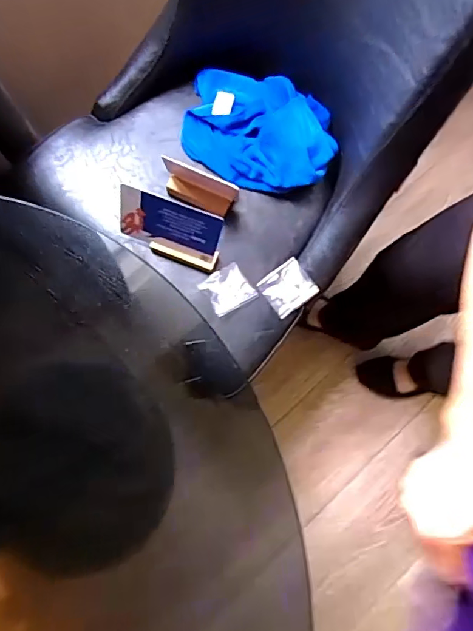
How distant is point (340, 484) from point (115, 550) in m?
0.526

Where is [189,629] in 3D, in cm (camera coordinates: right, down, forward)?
(-11.0, 66.9, 113.4)

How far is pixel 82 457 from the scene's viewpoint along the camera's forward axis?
45.77 inches

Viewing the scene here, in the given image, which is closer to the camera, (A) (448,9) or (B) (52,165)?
(A) (448,9)

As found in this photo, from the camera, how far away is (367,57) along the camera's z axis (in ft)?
1.962

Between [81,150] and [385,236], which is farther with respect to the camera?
[385,236]

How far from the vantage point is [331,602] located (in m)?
1.121

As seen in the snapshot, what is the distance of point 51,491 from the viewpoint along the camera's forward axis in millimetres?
1108

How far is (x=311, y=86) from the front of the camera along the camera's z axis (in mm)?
726

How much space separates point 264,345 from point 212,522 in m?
0.644

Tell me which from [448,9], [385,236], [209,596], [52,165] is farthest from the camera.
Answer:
[385,236]

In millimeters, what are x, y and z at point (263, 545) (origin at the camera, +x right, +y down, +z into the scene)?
(54, 520, 1201)

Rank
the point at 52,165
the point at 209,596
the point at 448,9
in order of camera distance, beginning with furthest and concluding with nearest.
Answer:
1. the point at 209,596
2. the point at 52,165
3. the point at 448,9

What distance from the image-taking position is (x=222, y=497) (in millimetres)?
1214

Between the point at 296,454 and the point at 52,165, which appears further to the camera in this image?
the point at 296,454

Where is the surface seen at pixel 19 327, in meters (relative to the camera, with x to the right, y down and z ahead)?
(-0.523, 0.026, 1.114)

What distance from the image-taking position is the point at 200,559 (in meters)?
1.174

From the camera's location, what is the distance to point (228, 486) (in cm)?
123.1

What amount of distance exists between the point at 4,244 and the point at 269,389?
2.253ft

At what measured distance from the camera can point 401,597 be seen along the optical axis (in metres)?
1.127

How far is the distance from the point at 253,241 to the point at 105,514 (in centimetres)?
76.3

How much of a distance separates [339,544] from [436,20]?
3.427 feet

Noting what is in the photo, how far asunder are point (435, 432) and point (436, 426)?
1.4 cm
